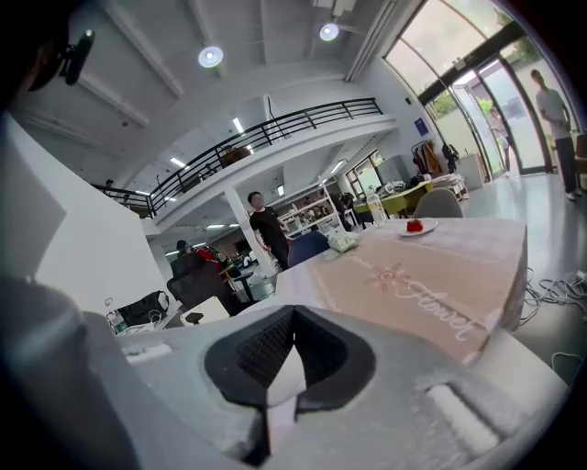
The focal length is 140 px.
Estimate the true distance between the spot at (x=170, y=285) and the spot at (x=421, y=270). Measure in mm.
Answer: 1480 mm
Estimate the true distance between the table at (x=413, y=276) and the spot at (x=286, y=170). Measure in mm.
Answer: 3995 mm
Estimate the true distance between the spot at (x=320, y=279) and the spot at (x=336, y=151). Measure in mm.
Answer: 4410 mm
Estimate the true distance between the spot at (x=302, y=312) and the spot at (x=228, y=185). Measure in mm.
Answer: 3362 mm
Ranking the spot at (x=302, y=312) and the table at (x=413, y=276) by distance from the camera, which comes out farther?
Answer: the table at (x=413, y=276)
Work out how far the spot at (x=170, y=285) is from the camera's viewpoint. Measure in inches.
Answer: 34 in
